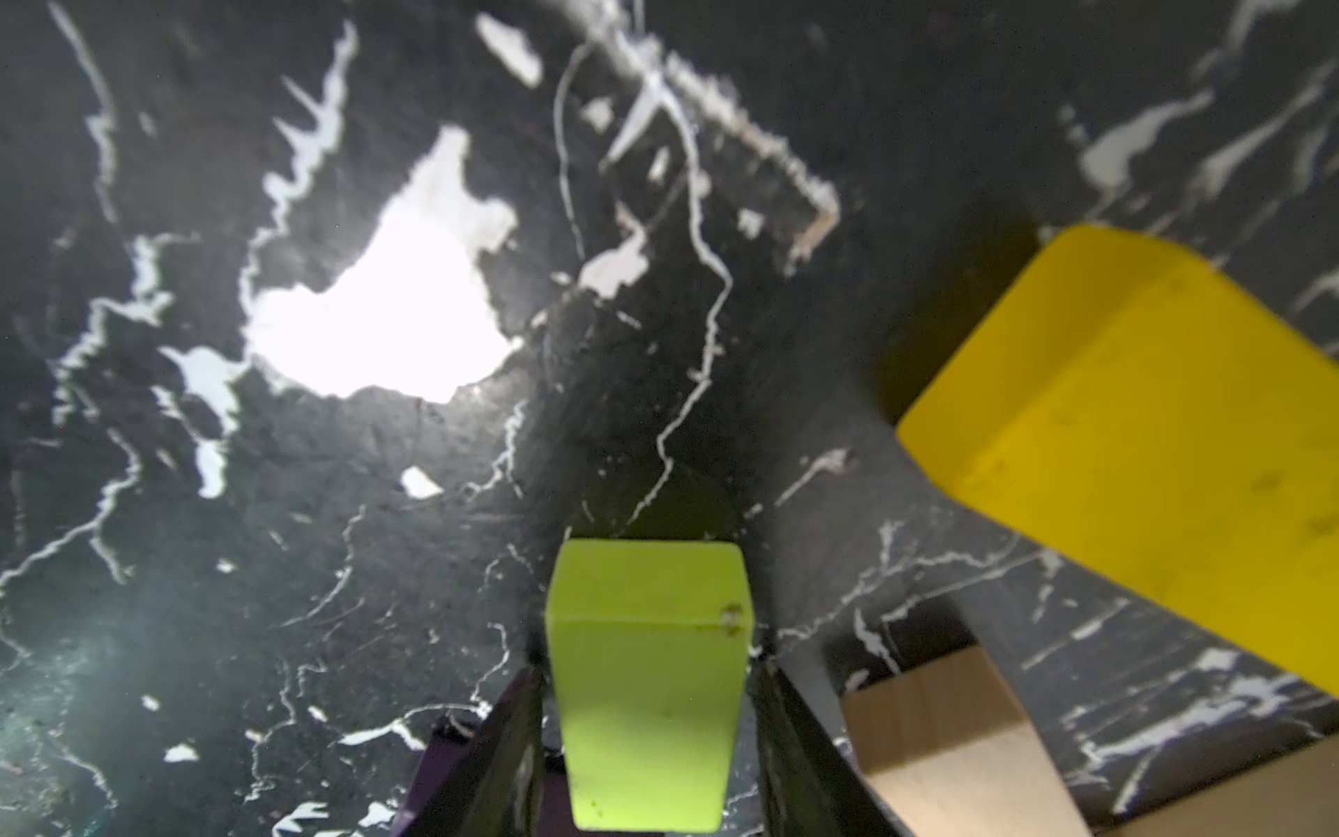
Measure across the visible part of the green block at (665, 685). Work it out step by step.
Real size: about 3.0 cm
Opposite edges: (552, 683), (744, 688)
Size in the image = sqrt((744 - 552)^2 + (688 - 683)^2) = 192 px
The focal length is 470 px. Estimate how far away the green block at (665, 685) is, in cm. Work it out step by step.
Distance from the camera = focal length * real size / size in the image = 470 * 3.0 / 192 = 7.3 cm
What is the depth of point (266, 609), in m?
0.088
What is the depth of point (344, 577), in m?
0.083
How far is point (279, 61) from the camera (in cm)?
4.9
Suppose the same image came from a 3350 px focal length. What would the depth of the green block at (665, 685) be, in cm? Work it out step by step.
Distance from the camera = focal length * real size / size in the image = 3350 * 3.0 / 192 = 52.3 cm
